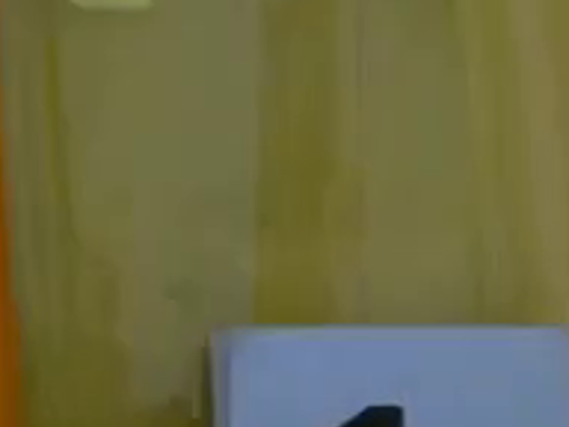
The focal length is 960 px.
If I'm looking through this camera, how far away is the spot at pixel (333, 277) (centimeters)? 20
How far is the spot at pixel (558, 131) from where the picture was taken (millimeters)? 220
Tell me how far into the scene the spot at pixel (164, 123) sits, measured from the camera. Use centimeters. 20
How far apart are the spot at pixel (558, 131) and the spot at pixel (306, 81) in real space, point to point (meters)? 0.06
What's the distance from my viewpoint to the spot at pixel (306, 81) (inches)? 8
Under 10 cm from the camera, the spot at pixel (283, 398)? nope
